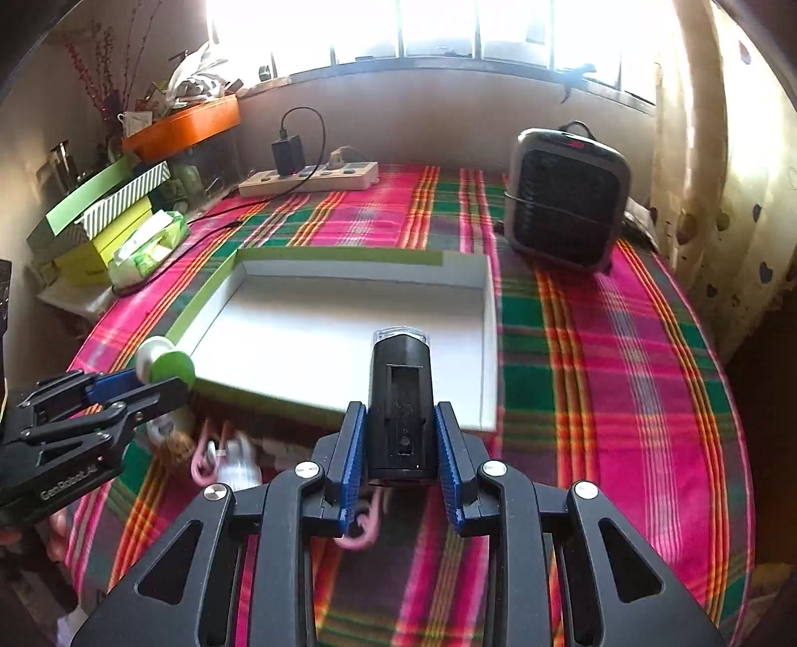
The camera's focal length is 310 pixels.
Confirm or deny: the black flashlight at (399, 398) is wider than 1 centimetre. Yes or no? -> yes
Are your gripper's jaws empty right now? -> No, they're holding something.
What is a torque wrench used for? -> It tightens a bolt or nut to a specific torque.
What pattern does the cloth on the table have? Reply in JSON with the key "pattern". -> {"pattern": "plaid"}
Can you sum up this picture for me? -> My gripper is holding a black device over a table with a colourful checked cloth, with a shallow open box, a power strip and a dark-fronted appliance near a bright window.
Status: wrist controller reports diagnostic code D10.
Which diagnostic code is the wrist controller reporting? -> D10
